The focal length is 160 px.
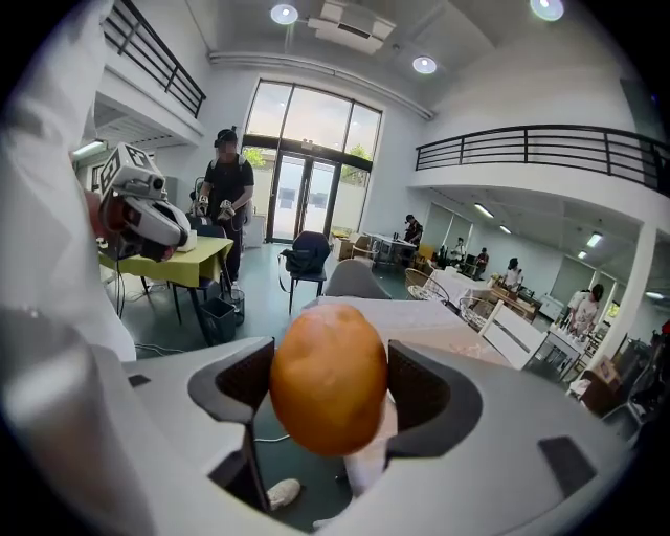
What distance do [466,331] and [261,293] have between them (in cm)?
208.0

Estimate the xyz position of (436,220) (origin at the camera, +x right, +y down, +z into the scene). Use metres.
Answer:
(3.719, -1.671, 5.065)

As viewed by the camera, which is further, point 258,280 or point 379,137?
point 379,137

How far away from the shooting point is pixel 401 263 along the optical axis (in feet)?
12.793

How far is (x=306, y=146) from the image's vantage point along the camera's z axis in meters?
3.435

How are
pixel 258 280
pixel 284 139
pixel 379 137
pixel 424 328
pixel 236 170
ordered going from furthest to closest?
pixel 379 137 > pixel 284 139 > pixel 258 280 > pixel 236 170 > pixel 424 328

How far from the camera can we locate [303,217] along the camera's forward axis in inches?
164.71

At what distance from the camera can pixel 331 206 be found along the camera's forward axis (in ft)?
13.964

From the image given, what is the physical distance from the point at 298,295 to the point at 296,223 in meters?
2.701

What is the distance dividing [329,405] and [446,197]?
6771mm

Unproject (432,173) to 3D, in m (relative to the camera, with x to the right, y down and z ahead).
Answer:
(2.622, -2.467, 3.437)

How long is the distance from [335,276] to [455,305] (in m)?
1.550

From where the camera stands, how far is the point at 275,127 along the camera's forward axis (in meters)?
3.113

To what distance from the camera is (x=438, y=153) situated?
10.836 feet

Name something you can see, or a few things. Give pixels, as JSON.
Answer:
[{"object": "food", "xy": [327, 376]}]

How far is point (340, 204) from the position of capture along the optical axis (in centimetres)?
436.0

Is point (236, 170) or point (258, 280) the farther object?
point (258, 280)

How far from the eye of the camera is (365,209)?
14.178 feet
